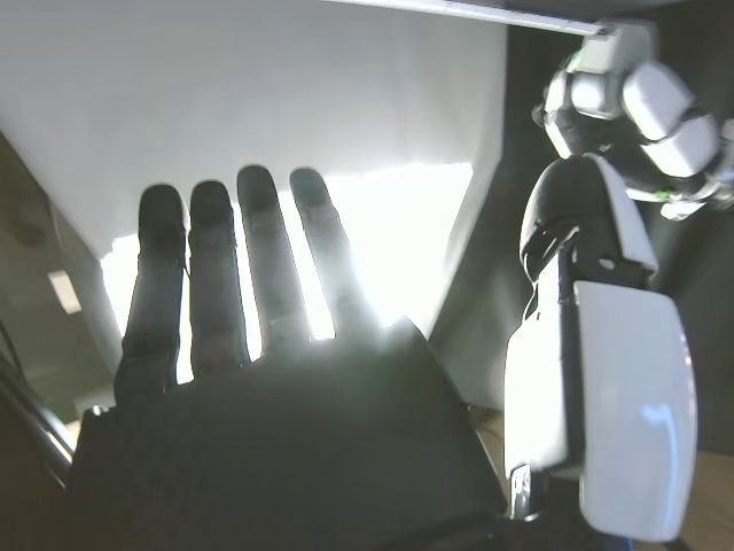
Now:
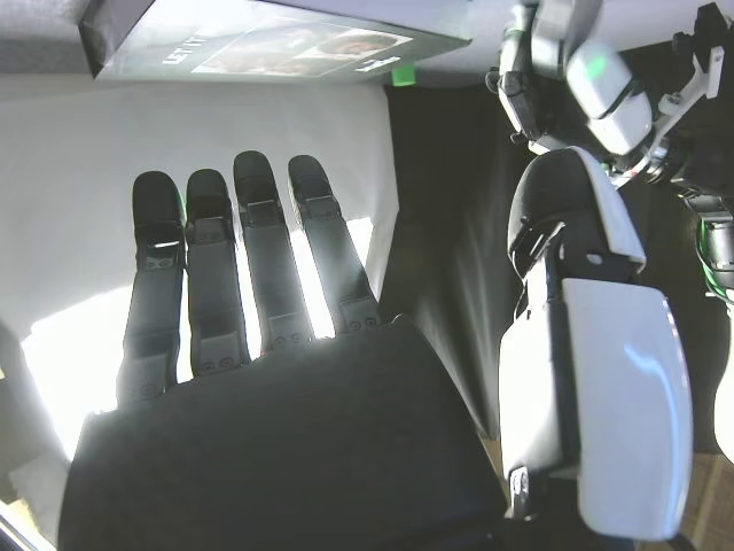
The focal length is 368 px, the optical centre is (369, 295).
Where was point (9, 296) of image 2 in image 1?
[109, 220]
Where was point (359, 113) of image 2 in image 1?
[476, 42]
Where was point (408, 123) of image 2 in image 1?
[526, 60]
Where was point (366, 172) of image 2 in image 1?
[473, 114]
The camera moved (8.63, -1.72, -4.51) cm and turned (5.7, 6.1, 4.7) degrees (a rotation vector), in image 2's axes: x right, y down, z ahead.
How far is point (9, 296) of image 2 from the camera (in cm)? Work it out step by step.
Match in image 1: (109, 220)
Lens distortion: too large to triangulate
Depth by eye ≈ 34.3 cm
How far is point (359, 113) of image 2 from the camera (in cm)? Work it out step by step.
Match in image 1: (476, 42)
Lens distortion: too large to triangulate
Depth by eye ≈ 60.9 cm
